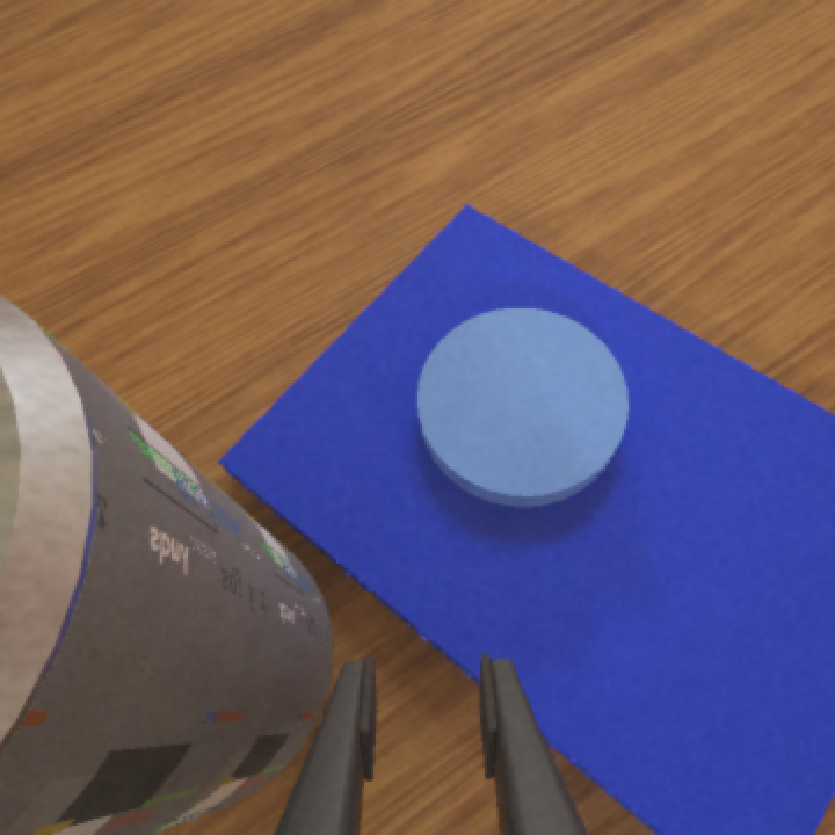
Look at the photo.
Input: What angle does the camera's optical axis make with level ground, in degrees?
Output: 65 deg
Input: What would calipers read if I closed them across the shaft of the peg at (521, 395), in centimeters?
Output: 5.3 cm
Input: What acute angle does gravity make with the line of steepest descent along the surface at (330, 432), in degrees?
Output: 90 deg
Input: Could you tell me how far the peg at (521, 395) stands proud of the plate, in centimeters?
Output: 0.9 cm
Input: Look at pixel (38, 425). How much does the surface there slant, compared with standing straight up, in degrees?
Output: 45 deg
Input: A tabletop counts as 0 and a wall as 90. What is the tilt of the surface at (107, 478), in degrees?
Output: 89 deg
